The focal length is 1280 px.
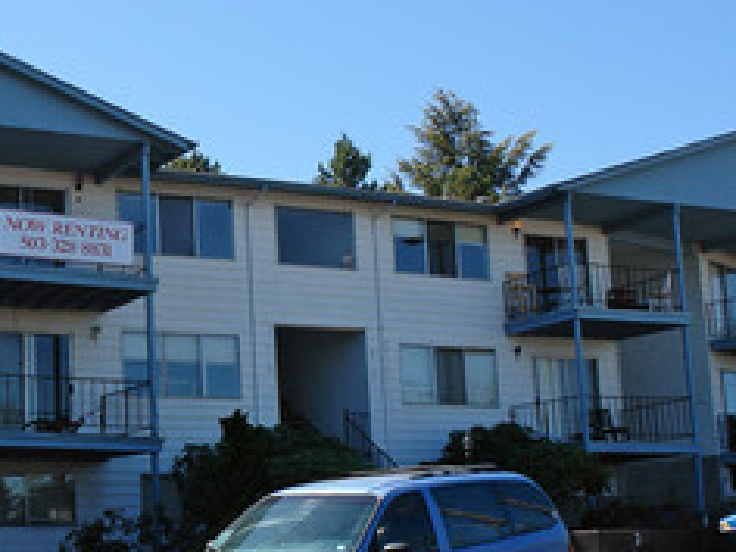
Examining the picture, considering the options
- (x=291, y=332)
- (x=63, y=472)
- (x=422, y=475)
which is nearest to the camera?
(x=422, y=475)

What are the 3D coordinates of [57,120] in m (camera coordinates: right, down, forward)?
(-5.39, -2.74, 21.92)

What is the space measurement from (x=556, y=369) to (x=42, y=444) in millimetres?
14332

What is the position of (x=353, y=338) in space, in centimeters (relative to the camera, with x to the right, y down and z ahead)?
(-34, 135, 2770)

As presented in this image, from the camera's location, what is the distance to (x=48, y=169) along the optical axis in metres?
23.9

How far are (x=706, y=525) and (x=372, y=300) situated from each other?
7839 millimetres

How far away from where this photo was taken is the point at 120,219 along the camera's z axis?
79.0 feet

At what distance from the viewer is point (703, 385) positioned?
112 feet

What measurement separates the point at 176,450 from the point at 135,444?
2939 millimetres

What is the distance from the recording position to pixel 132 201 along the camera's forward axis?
24805mm

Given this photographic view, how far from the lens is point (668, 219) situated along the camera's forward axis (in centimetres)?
3283

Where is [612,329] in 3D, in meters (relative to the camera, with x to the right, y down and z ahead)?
(5.48, 1.27, 30.82)

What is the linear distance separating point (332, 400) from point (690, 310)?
11.3 metres

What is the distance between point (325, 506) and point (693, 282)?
26393mm

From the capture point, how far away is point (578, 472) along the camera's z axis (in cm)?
2539

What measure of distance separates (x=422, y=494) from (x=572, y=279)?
18.6 metres

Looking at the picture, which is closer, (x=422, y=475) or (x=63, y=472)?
(x=422, y=475)

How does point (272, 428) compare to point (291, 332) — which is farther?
point (291, 332)

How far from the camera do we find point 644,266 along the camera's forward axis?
35563 millimetres

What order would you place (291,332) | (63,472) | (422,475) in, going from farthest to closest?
(291,332)
(63,472)
(422,475)

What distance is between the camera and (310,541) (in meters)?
9.89

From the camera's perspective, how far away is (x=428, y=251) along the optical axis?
2926 centimetres
